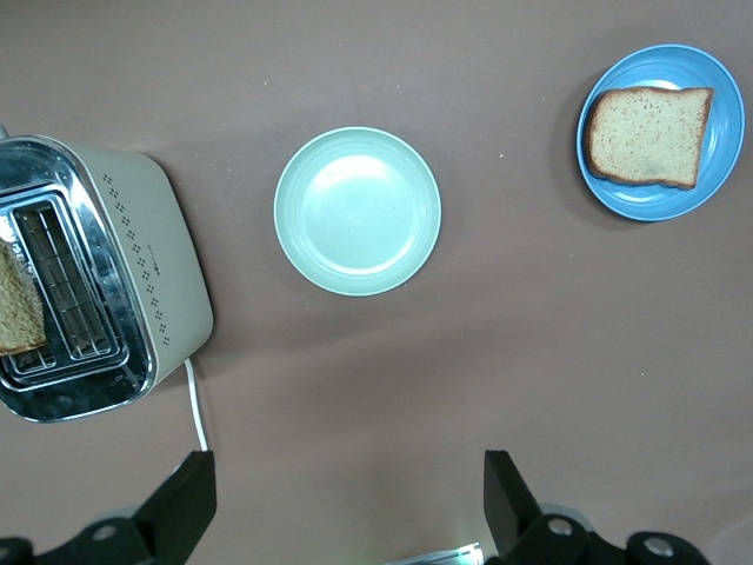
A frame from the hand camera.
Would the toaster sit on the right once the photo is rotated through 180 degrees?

yes

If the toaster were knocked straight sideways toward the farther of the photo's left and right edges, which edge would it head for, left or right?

right

